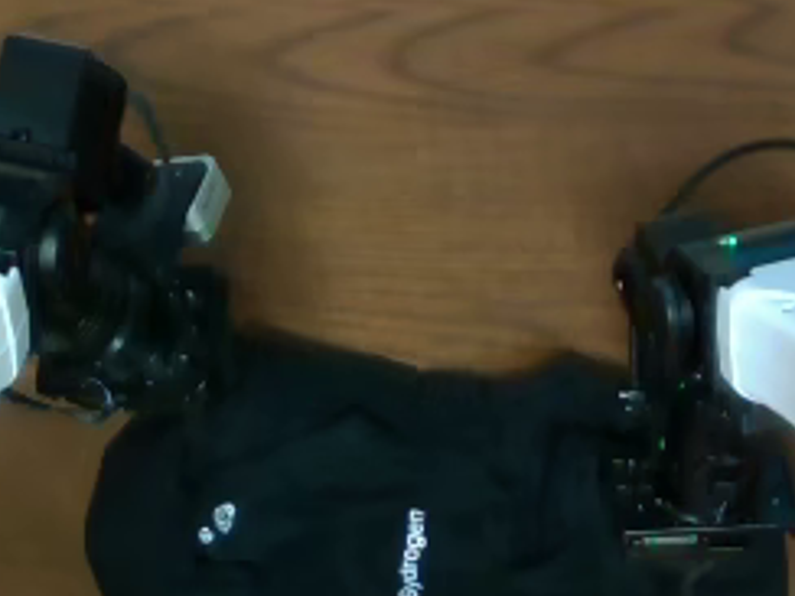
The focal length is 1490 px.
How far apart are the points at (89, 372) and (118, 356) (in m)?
0.018
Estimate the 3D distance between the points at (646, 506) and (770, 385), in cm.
18.9
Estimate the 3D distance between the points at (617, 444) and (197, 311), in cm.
28.1
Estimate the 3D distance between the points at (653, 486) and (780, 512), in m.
0.070
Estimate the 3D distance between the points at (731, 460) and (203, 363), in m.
0.292
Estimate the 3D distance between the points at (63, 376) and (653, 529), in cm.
33.3
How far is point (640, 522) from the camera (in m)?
0.828
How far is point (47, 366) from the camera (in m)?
0.754
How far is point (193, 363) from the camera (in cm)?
71.0
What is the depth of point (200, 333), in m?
0.712
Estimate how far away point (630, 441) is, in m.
0.862
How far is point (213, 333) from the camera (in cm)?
70.9
